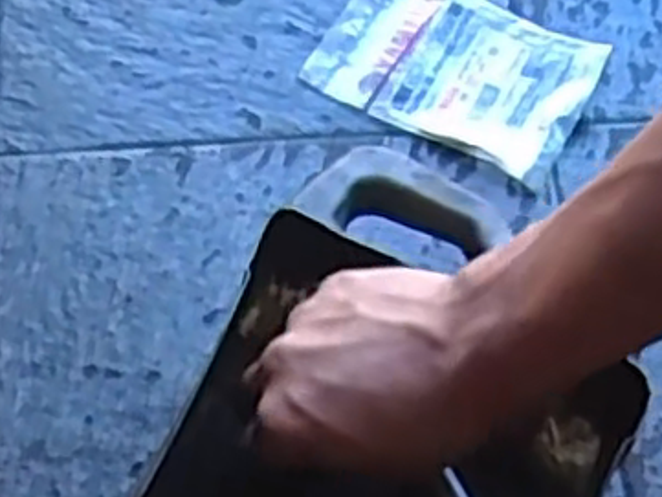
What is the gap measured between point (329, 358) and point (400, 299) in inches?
1.42

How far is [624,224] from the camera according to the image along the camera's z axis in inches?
14.59

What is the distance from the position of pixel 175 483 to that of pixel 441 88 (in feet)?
0.861

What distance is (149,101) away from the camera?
0.610 metres

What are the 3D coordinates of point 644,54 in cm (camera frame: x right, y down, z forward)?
(17.8, -11.1, 64.2)

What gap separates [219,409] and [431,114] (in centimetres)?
20.2

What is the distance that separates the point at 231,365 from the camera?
0.529 m

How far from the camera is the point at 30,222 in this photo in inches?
22.59

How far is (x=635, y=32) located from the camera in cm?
65.1

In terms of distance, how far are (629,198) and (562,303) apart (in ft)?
0.144

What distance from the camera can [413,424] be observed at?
41.9cm

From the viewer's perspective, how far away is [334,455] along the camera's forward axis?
431 millimetres

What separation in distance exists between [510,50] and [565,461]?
236 millimetres

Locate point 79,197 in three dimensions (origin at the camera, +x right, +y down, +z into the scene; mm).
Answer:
(-130, -27, 582)

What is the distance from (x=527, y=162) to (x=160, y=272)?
0.202 metres

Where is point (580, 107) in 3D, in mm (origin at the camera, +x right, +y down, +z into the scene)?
(137, -78, 623)

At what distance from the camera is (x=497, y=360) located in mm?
403

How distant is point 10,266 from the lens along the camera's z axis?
1.841ft
